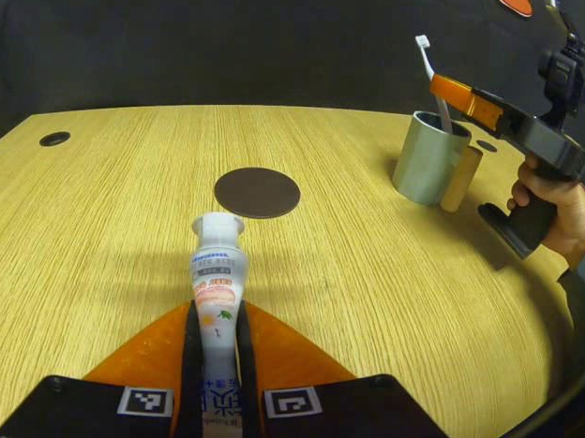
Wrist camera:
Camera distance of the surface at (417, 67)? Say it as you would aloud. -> Fifty centimetres
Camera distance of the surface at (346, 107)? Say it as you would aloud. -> Fifty-five centimetres
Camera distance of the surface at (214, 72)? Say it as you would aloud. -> Forty-five centimetres
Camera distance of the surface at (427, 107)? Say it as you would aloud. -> Fifty-seven centimetres
